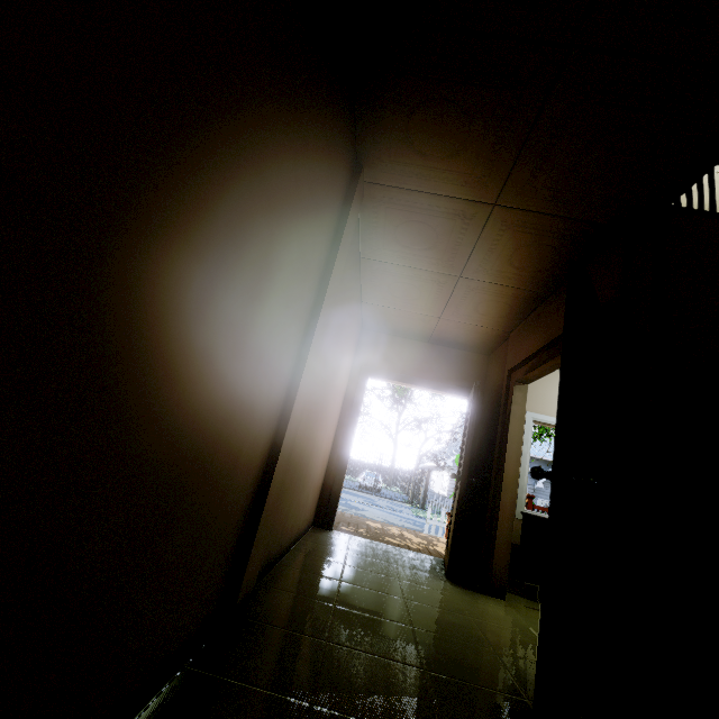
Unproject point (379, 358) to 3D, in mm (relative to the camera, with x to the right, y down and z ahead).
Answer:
(287, -8, 5254)

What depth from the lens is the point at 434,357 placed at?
5242 mm

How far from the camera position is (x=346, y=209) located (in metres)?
2.37

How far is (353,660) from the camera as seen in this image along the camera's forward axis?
1697mm

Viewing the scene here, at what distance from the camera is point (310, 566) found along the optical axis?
2941 millimetres

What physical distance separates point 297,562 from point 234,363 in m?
2.40

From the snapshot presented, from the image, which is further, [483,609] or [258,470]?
[483,609]

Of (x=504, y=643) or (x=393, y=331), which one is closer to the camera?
(x=504, y=643)

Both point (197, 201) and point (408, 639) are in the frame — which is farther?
point (408, 639)

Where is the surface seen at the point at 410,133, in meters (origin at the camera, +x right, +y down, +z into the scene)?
(0.31, -1.36, 2.17)

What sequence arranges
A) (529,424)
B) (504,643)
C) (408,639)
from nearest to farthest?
(408,639) → (504,643) → (529,424)

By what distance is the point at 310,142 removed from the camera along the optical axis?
4.95 ft

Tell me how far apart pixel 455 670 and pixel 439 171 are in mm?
2885

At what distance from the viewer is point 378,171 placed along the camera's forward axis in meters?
2.50

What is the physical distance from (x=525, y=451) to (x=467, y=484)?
909mm

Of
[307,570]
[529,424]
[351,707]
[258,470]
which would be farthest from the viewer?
[529,424]

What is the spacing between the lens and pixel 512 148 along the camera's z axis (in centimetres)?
211

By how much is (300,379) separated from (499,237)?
1.97 meters

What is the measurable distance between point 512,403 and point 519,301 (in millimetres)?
1089

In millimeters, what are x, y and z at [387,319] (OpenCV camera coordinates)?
(374, -542, 4883)

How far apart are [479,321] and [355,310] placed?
1.49m

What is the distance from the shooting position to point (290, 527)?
303 cm

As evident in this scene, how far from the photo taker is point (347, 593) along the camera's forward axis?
100.0 inches
